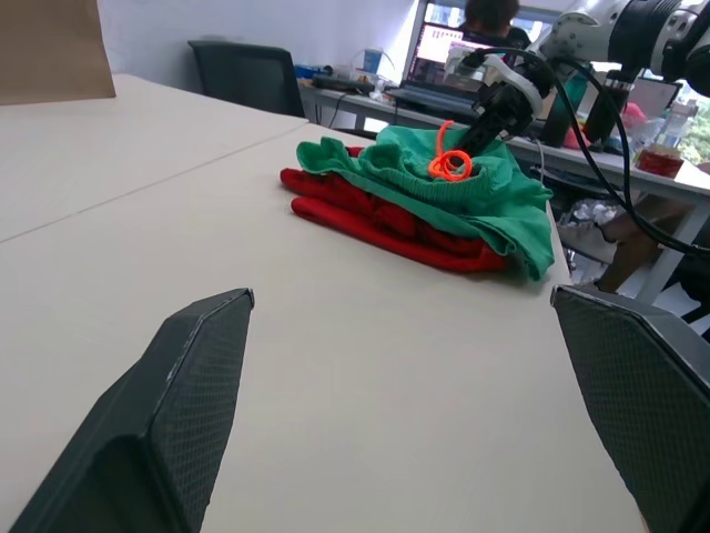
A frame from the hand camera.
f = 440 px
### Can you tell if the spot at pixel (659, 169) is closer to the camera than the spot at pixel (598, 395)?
no

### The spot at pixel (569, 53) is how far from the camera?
roughly 0.445m

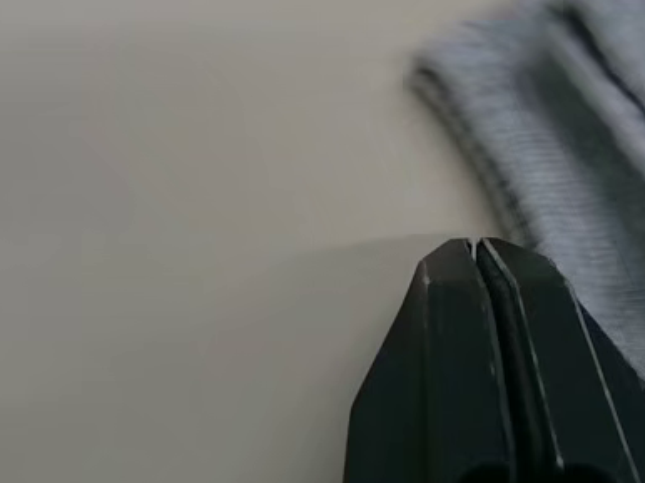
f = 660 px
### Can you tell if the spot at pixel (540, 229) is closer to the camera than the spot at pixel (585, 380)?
no

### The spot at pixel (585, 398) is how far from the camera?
roughly 0.062m

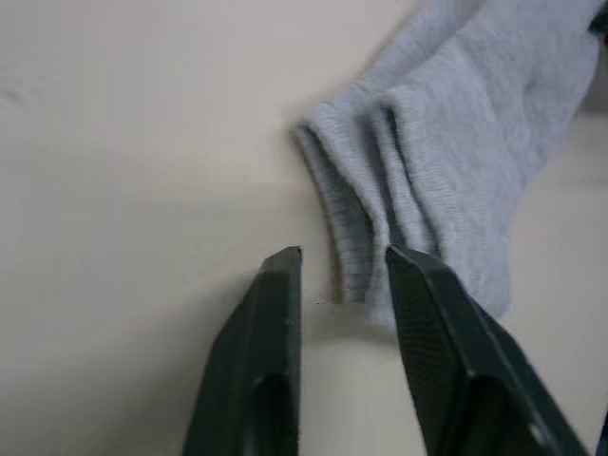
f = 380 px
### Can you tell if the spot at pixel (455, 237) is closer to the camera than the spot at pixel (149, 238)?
no

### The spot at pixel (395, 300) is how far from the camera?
roughly 0.089m

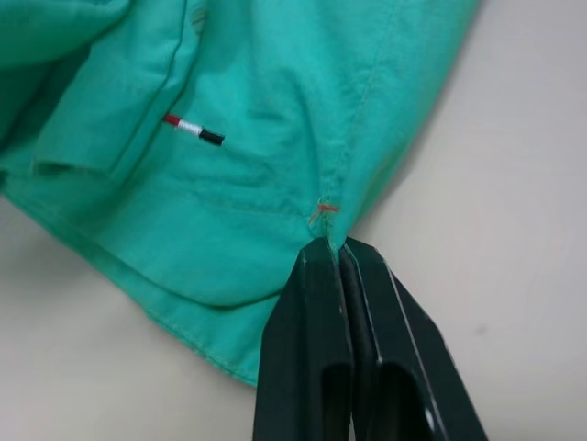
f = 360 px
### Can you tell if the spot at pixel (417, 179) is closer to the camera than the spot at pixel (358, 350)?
no

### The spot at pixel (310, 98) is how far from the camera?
roughly 0.103m

